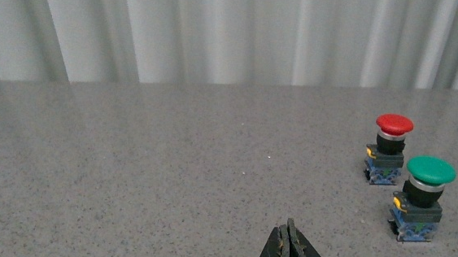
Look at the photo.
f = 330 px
Is the red button at (394, 124) narrower than 60 millimetres or not? Return a boolean. true
Can you confirm whether the green button at (434, 172) is wider than 60 millimetres? Return a boolean. false
Should the red button at (394, 124) go down or up in the frame in order to reach the green button at (434, 172)? down
Should the green button at (434, 172) be moved right or left so that it lands in the horizontal middle of the photo? left
which way must the red button at (394, 124) travel sideways to end up centred in the photo? left
